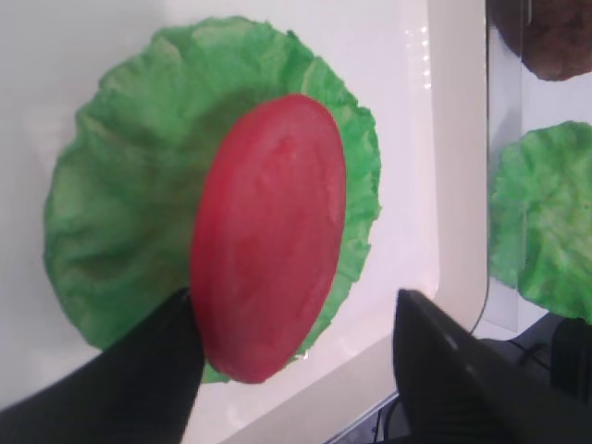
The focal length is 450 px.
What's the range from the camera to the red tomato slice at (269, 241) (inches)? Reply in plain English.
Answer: In this image, the depth of the red tomato slice at (269, 241) is roughly 4.5 inches.
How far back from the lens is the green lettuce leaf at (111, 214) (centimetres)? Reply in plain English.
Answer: The depth of the green lettuce leaf at (111, 214) is 12.7 centimetres.
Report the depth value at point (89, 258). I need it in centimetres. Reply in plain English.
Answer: Measured from the camera, point (89, 258) is 12.6 centimetres away.
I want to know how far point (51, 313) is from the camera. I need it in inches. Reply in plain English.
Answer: The distance from the camera to point (51, 313) is 5.6 inches.
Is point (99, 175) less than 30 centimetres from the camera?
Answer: Yes.
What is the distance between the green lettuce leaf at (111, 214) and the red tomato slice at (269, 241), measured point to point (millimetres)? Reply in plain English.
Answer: A string stretched from the green lettuce leaf at (111, 214) to the red tomato slice at (269, 241) would measure 47 millimetres.
